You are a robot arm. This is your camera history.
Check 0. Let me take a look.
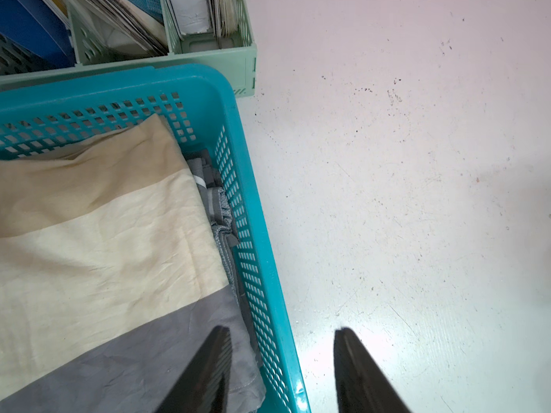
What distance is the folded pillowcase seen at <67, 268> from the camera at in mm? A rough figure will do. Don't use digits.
two hundred thirty-two millimetres
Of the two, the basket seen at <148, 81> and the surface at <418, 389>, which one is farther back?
the surface at <418, 389>
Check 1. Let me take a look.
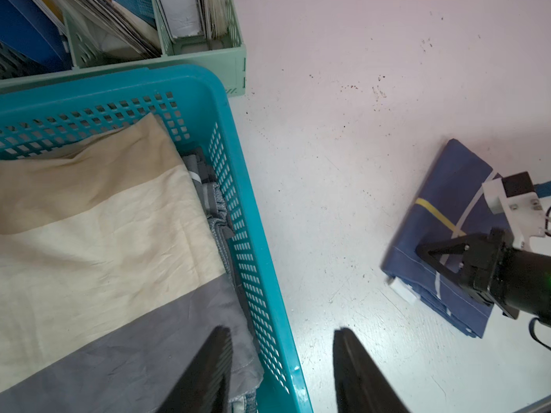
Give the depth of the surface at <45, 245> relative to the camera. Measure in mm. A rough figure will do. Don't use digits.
two hundred thirty-five millimetres
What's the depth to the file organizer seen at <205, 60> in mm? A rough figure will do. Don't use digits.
two hundred sixty-eight millimetres
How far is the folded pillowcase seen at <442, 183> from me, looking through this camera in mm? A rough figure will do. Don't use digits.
three hundred seventy-seven millimetres
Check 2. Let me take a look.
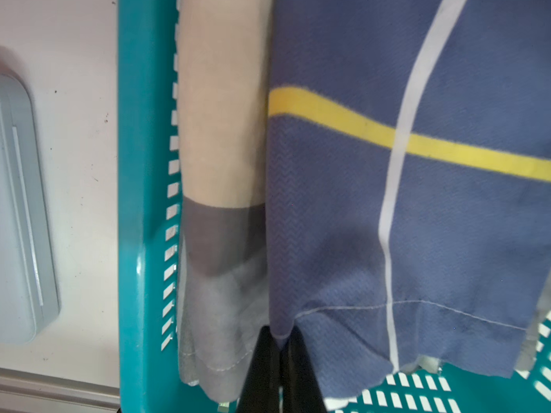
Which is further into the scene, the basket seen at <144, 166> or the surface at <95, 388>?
the surface at <95, 388>
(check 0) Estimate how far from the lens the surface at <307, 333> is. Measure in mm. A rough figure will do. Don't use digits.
three hundred twenty-five millimetres
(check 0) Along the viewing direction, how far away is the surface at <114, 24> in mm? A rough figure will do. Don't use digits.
two hundred fifty-six millimetres
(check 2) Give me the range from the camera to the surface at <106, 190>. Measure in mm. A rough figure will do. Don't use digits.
two hundred sixteen millimetres
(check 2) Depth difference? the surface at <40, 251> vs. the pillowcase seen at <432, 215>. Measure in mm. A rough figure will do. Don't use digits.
ninety millimetres
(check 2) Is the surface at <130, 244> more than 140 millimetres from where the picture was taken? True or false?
false
